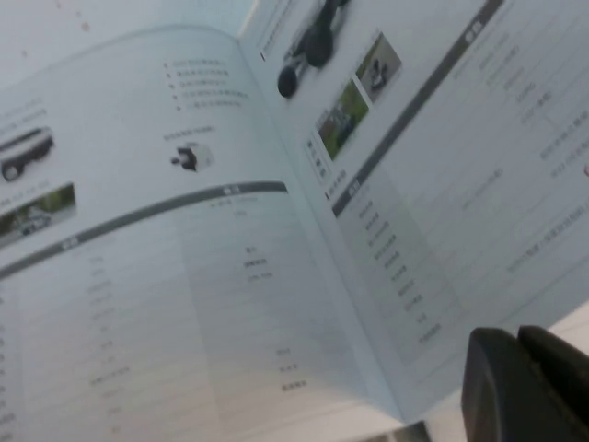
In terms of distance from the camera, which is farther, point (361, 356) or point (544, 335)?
point (361, 356)

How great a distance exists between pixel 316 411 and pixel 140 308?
0.10 m

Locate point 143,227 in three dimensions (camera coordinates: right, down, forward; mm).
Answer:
(-78, 0, 293)

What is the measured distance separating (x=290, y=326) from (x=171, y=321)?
56 mm

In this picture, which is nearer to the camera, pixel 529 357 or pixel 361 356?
pixel 529 357

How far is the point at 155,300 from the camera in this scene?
0.27 m

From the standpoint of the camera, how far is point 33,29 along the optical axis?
337 millimetres

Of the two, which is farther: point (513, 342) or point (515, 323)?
point (515, 323)

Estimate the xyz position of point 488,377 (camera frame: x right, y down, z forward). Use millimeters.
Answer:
(34, 25, 95)

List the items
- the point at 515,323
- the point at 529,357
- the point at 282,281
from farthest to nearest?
1. the point at 282,281
2. the point at 515,323
3. the point at 529,357

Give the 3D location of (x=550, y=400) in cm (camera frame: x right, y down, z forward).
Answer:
(3.8, 2.5, 8.2)

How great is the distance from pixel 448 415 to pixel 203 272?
0.440 feet

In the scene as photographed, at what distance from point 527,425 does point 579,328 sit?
22.1cm

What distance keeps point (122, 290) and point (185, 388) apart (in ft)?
0.20

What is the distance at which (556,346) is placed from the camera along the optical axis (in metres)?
0.10

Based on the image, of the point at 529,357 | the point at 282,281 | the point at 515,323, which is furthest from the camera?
the point at 282,281

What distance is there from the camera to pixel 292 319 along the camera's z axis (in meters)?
0.27

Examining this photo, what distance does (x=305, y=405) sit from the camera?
0.794 ft

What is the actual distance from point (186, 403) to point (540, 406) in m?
0.19

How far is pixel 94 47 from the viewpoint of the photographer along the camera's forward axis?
0.36m

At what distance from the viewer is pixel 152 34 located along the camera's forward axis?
1.204ft

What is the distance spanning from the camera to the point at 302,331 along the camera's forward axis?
0.26 meters

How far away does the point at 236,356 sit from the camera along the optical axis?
0.828ft
